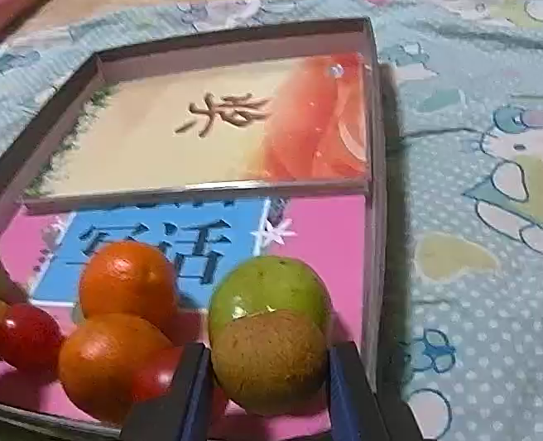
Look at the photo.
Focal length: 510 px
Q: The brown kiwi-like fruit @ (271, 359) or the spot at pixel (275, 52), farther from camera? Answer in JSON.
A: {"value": "spot at pixel (275, 52)"}
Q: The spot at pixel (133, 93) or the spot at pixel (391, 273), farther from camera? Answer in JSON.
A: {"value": "spot at pixel (133, 93)"}
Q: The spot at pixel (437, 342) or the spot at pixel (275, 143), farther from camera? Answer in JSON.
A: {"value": "spot at pixel (275, 143)"}
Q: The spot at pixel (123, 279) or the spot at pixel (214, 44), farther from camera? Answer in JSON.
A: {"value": "spot at pixel (214, 44)"}
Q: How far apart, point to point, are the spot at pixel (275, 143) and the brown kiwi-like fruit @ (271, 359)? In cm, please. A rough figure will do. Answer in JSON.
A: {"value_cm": 18}
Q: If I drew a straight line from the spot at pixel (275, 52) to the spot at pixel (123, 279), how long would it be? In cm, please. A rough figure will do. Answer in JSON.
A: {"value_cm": 23}
